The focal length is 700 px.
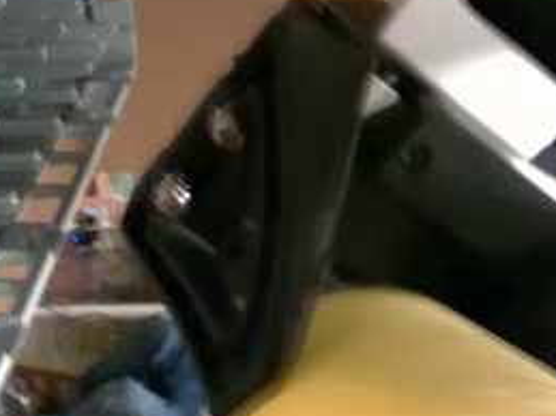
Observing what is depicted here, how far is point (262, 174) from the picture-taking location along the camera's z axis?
12.7cm

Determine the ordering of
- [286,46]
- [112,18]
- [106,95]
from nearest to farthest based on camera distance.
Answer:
[286,46] < [106,95] < [112,18]

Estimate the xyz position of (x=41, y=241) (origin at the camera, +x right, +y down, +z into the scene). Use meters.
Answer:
(-0.162, 0.022, 0.461)

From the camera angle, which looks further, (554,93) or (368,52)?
(554,93)

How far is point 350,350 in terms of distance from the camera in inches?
4.16

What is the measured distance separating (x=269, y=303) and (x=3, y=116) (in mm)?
457

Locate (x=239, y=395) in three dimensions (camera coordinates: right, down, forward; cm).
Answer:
(-0.6, 2.8, 10.1)

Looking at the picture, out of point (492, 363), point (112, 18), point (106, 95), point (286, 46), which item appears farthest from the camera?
point (112, 18)

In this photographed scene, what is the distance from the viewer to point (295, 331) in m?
0.103

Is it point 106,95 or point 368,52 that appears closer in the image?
point 368,52

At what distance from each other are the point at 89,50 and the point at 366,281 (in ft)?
1.636

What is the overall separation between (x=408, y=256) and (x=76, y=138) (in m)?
0.439

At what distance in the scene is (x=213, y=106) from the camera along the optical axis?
148 millimetres

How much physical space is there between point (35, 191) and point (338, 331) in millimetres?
433

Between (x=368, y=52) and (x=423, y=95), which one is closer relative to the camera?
(x=368, y=52)

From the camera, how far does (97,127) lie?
590 mm

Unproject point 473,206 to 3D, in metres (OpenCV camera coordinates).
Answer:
(0.045, 0.000, 0.173)

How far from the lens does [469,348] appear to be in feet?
0.336

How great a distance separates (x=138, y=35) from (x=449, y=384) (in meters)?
0.728

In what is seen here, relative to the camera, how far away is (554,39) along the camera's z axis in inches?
6.06

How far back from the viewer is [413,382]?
3.63 inches

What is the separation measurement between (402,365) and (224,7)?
0.707 meters

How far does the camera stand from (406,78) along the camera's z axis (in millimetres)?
171
